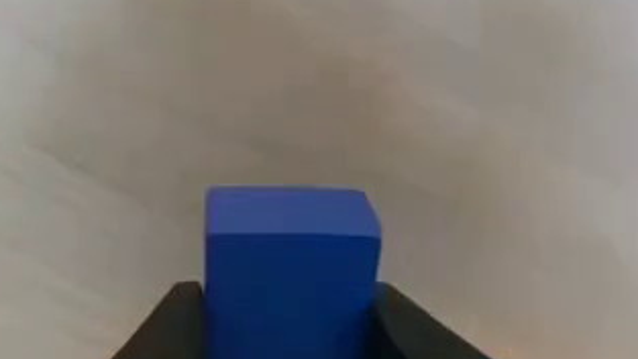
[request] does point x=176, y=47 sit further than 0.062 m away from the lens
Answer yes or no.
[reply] Yes
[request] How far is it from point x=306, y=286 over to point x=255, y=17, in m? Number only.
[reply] 0.049
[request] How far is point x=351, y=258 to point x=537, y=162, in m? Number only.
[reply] 0.053
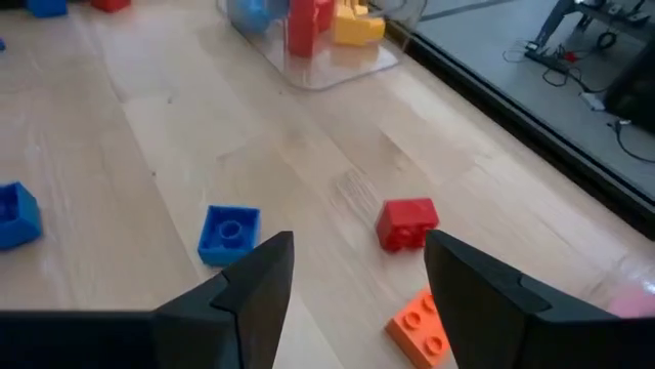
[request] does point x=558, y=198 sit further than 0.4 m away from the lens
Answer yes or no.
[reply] No
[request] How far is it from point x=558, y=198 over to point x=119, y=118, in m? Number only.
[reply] 0.374
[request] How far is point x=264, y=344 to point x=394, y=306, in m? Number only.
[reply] 0.145
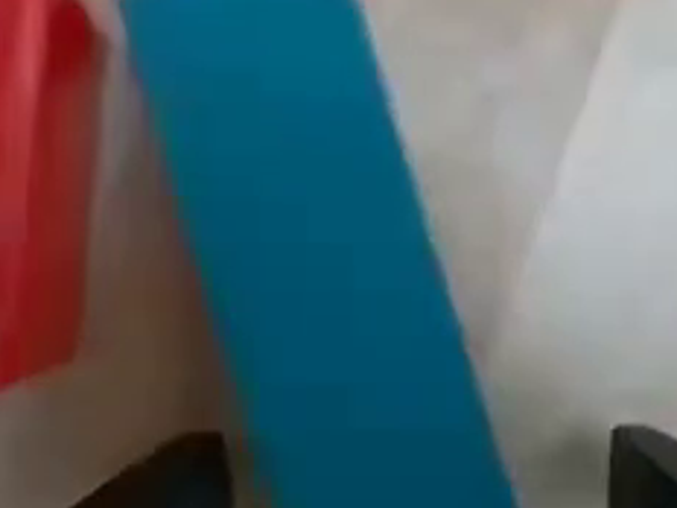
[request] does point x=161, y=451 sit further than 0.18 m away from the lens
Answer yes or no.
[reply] No
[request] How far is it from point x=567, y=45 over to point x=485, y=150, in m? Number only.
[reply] 0.016
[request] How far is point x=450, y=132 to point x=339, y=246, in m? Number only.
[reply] 0.027
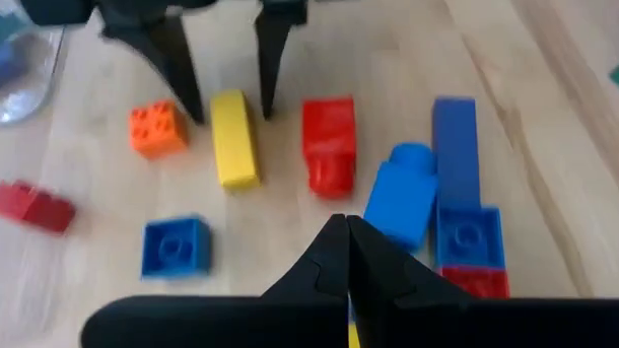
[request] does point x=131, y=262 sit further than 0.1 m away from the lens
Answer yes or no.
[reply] Yes
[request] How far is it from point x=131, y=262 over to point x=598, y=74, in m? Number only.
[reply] 0.333
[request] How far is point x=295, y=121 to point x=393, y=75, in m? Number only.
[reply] 0.079
